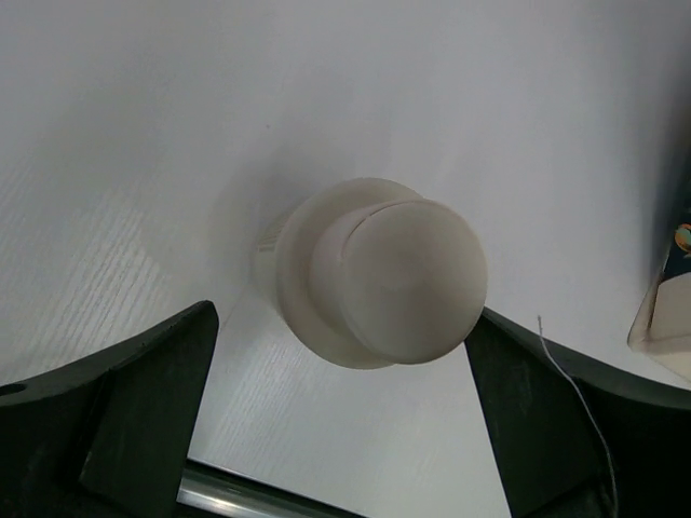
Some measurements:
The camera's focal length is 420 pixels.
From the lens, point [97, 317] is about 23cm away.
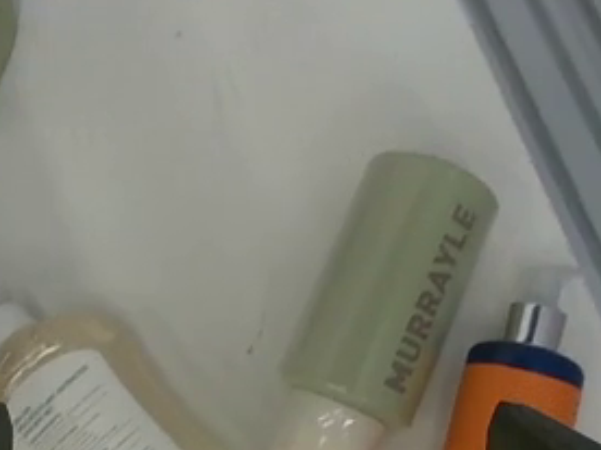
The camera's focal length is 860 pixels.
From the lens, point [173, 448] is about 40cm away.
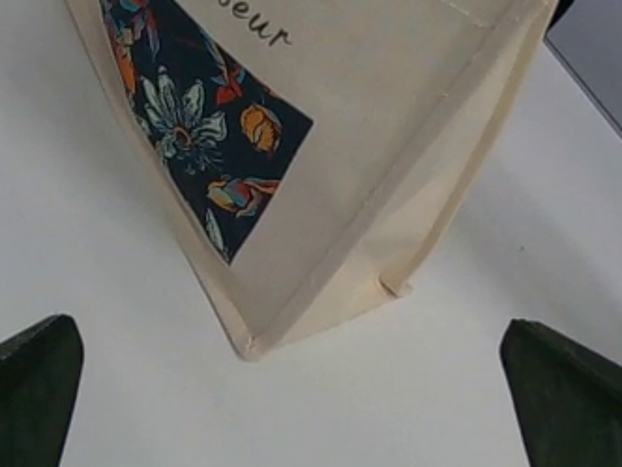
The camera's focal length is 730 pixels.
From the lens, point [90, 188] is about 47cm away.
